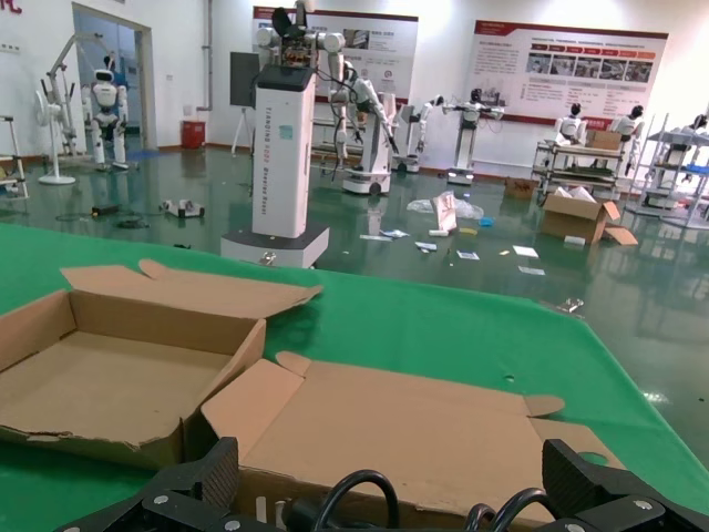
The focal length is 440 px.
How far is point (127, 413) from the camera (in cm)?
39.7
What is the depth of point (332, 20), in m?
6.333
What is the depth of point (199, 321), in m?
0.501
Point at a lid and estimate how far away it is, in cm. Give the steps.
Pixel: (203, 293)
Edge pixels: (67, 269), (298, 304)
Size in pixels = √((298 − 67)² + (304 − 269)²) = 234 px
Physical size ≈ 30.4 cm
Distance from the camera = focal length × physical size / size in pixels = 440 × 30.4 / 234 = 57.2 cm
